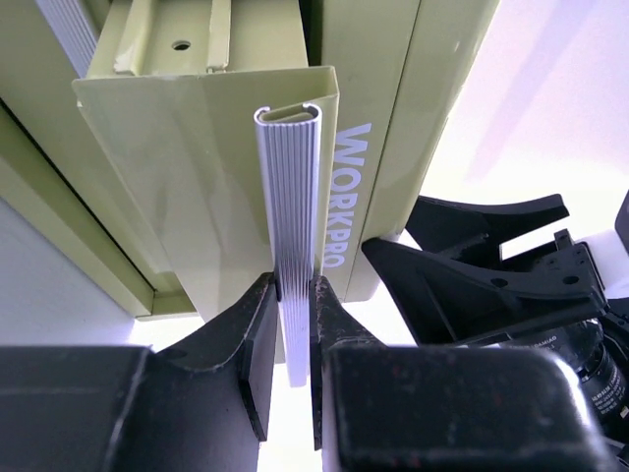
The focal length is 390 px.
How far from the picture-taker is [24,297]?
17.3 centimetres

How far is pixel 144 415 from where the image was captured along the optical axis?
0.04 meters

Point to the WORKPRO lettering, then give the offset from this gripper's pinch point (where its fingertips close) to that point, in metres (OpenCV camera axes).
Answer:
(343, 198), offset (0.024, -0.038, 0.051)

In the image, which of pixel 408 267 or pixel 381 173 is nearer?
pixel 381 173

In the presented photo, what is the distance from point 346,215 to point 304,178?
4.38 inches

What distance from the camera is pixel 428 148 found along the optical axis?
17.4 cm

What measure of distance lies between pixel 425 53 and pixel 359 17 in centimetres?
2.9

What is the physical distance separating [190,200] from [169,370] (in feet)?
0.35

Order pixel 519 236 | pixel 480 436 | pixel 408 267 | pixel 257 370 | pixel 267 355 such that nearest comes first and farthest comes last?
1. pixel 480 436
2. pixel 257 370
3. pixel 267 355
4. pixel 408 267
5. pixel 519 236

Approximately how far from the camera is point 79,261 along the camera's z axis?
21.7 centimetres

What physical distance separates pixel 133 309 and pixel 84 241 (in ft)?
0.30

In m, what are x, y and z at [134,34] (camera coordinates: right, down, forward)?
(-0.048, -0.056, 0.105)

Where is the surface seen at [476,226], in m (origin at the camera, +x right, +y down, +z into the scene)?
(0.122, -0.009, 0.278)

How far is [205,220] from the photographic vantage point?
0.15 m

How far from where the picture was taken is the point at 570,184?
23.32 inches

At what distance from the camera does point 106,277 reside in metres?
0.24

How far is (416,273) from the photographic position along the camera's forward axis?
23.6 centimetres

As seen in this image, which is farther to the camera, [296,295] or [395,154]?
[395,154]
